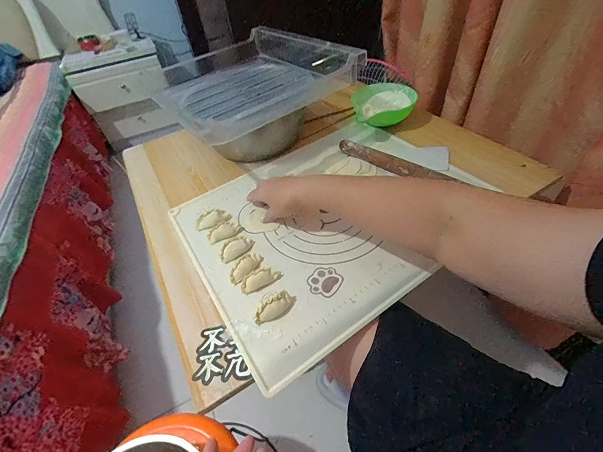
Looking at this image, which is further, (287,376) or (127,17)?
(127,17)

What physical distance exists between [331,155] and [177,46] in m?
1.951

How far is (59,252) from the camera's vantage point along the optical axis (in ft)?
2.756

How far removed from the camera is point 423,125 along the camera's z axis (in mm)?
671

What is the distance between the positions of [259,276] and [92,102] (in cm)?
169.3

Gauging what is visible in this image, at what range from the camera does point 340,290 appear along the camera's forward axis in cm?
42.0

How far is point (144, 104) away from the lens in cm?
164.0

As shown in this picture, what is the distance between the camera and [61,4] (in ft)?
5.291

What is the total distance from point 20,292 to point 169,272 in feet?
1.453

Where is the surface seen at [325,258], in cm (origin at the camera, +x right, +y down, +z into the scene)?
(3.7, 5.0, 46.3)

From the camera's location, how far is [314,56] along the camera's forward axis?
2.160 ft

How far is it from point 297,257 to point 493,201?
0.906ft

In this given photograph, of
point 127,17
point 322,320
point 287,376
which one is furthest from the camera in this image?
point 127,17

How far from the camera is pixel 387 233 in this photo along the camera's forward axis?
36.5 cm

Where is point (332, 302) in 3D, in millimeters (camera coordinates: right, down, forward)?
(43, 105, 409)

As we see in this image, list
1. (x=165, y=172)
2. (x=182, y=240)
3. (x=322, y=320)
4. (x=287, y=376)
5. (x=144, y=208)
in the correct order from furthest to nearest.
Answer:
1. (x=165, y=172)
2. (x=144, y=208)
3. (x=182, y=240)
4. (x=322, y=320)
5. (x=287, y=376)

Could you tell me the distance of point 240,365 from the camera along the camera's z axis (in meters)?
0.369

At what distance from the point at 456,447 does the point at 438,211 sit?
11.28 inches

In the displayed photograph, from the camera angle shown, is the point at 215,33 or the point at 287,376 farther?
the point at 215,33

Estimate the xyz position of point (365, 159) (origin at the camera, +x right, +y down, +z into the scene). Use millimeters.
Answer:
(131, -137, 609)

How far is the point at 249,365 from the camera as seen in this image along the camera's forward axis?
0.366m

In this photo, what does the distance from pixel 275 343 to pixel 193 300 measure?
146mm

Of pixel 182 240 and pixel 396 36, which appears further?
pixel 396 36
